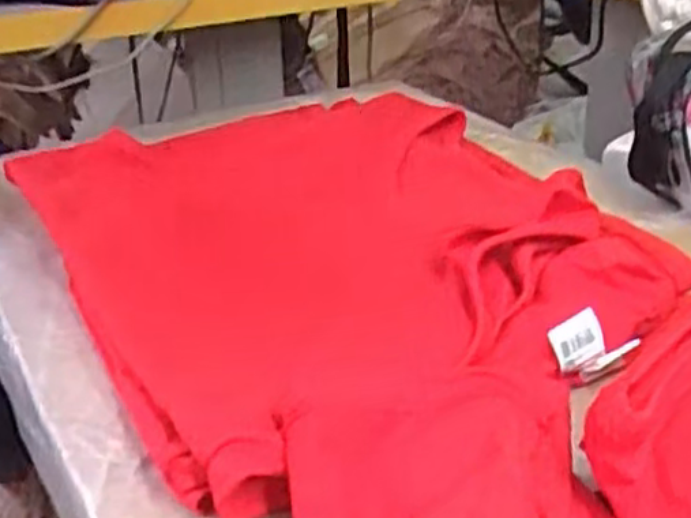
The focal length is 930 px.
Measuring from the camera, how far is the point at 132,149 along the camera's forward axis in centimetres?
81.9

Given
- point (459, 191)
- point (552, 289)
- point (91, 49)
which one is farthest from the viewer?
point (91, 49)

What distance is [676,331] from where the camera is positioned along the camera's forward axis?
41.3 centimetres

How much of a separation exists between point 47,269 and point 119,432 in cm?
23.4

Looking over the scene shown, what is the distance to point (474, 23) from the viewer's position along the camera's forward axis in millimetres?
1482

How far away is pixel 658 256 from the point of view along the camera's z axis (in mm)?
579

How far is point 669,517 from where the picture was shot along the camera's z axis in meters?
0.389

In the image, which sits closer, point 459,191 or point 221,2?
point 459,191

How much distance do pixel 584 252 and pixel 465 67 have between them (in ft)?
3.334

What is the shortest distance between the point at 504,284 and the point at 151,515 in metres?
0.247

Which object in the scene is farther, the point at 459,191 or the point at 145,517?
the point at 459,191

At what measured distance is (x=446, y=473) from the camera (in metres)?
0.421

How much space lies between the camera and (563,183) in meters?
0.612

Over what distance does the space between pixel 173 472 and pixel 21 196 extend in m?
0.416

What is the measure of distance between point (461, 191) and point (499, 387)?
32.6 cm

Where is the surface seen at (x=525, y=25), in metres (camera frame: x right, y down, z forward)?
(0.312, -0.405, 1.593)

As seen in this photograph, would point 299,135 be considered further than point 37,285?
Yes

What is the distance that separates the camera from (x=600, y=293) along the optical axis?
564 millimetres

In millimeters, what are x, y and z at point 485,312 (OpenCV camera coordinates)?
(84, 32, 555)

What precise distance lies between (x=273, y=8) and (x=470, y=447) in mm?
683

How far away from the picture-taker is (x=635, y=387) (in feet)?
1.306

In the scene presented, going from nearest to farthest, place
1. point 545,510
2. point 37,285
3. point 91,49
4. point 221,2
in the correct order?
point 545,510, point 37,285, point 221,2, point 91,49

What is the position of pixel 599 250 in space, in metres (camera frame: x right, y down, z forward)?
(0.161, -0.006, 0.584)
